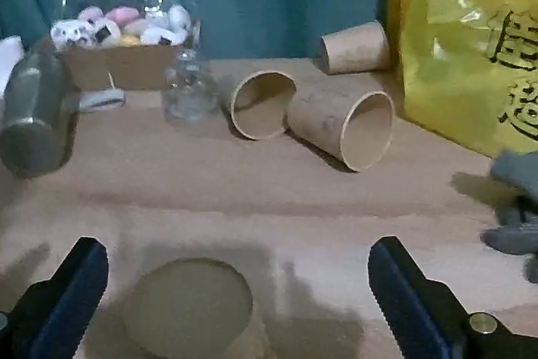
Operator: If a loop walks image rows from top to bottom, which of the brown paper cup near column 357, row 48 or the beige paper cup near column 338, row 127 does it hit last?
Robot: the beige paper cup
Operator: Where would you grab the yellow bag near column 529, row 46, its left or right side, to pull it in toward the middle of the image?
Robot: left
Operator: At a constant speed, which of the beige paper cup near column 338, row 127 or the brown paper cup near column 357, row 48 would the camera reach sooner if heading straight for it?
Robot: the beige paper cup
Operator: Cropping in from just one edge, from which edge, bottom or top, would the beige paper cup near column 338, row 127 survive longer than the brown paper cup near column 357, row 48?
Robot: top
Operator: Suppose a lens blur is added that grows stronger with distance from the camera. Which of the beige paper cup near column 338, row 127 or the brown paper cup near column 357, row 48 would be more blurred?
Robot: the brown paper cup
